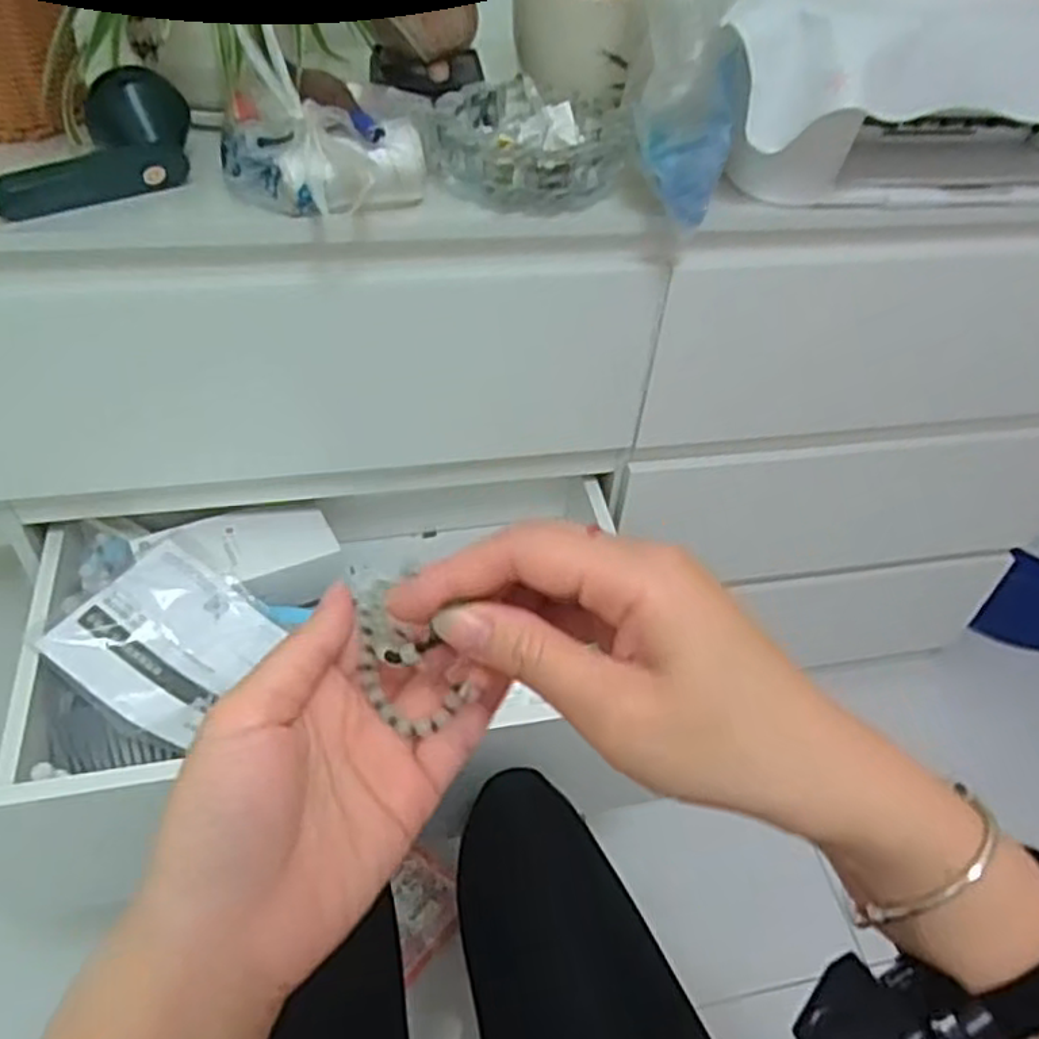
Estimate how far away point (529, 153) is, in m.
0.658
